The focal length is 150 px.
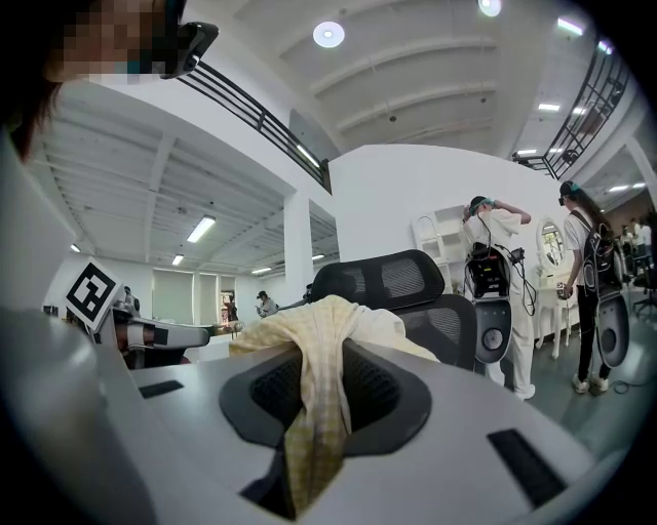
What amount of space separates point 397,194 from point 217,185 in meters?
2.53

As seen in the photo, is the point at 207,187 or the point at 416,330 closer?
the point at 416,330

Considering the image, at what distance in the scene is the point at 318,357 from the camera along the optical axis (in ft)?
0.31

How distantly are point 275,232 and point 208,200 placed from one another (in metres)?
1.54

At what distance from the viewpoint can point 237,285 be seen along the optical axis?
5284 mm

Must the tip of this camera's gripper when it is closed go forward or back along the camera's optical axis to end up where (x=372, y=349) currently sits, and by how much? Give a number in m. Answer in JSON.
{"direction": "back", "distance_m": 0.019}

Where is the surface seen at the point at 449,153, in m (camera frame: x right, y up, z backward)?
(1.784, 1.656, -1.694)

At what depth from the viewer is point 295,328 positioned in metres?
0.10

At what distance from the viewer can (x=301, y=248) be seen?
1658 mm

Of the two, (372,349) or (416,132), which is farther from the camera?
(416,132)

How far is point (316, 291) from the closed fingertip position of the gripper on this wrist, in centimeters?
32.8

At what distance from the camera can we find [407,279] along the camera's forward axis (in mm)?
391

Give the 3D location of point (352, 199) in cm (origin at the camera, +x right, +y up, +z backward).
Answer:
(37.4, 106.4, -245.2)

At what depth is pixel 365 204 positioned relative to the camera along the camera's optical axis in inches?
90.84

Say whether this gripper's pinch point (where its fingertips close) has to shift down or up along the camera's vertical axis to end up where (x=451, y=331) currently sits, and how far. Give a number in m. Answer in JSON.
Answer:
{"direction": "down", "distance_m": 0.129}

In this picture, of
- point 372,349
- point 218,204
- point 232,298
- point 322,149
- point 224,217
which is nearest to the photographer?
point 372,349

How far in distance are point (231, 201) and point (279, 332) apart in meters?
2.70

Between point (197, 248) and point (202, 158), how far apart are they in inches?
128.46

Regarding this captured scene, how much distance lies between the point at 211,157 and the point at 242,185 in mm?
579

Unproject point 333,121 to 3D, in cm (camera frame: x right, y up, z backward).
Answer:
(8.7, 408.5, -354.1)

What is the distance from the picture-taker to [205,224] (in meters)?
1.97

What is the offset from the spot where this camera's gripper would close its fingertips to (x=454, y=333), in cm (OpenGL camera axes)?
(33.7, -13.4, -22.1)

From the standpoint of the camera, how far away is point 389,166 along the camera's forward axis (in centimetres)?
217.2

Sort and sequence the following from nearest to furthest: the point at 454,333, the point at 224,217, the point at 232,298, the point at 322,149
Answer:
the point at 454,333 → the point at 224,217 → the point at 322,149 → the point at 232,298

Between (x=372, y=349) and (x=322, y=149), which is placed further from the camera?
(x=322, y=149)

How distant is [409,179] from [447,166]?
609 mm

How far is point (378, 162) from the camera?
7.504 ft
